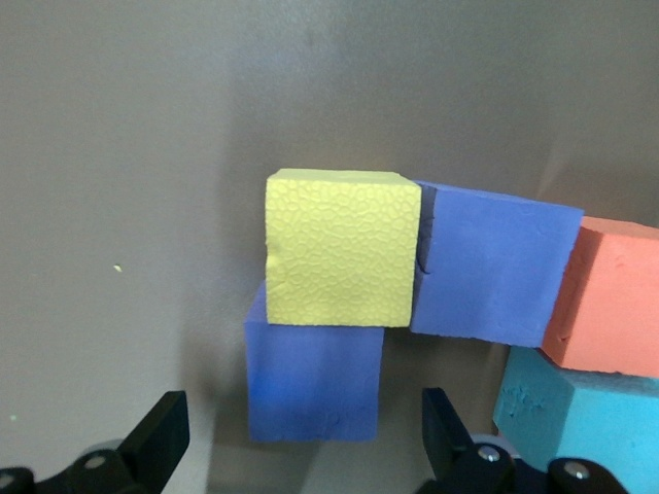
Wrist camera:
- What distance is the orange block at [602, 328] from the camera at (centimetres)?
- Along the camera's viewing axis, the orange block at [602, 328] is 16.7 cm out.
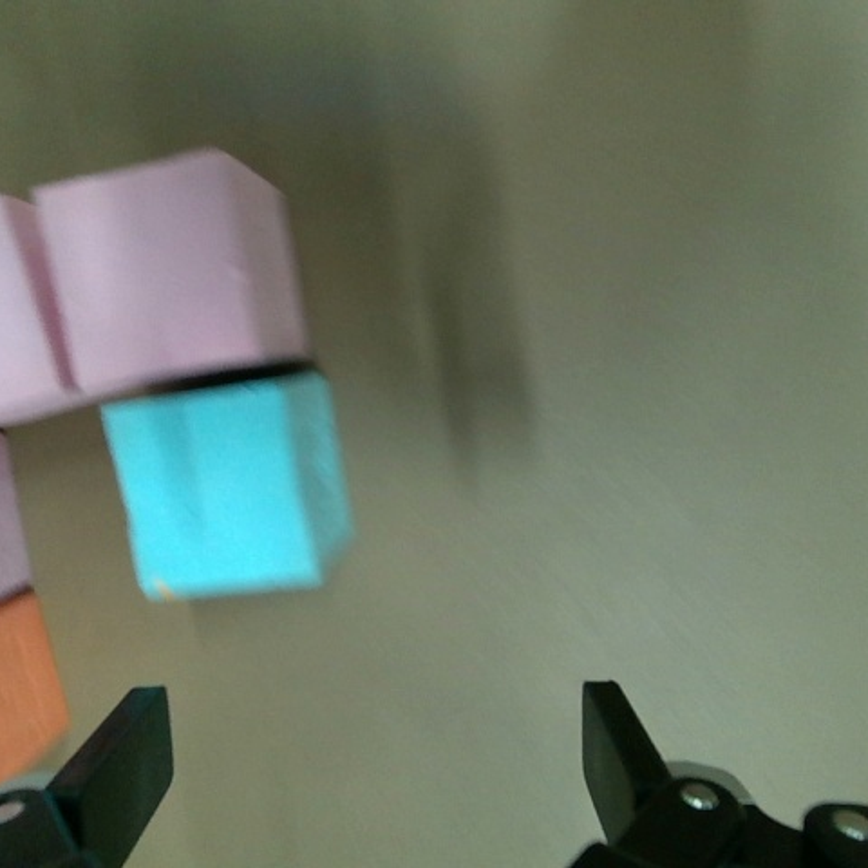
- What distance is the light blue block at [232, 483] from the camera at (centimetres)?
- Along the camera's viewing axis, the light blue block at [232, 483] is 21.1 cm out.
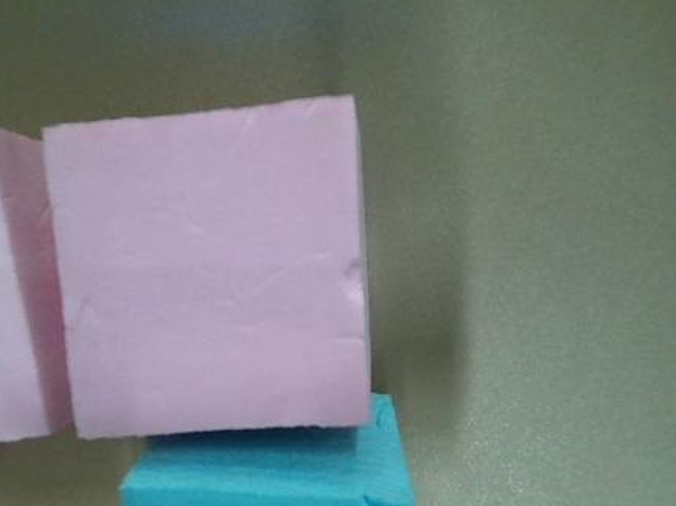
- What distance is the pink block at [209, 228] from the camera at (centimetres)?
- Along the camera's viewing axis, the pink block at [209, 228] is 11.2 cm out.
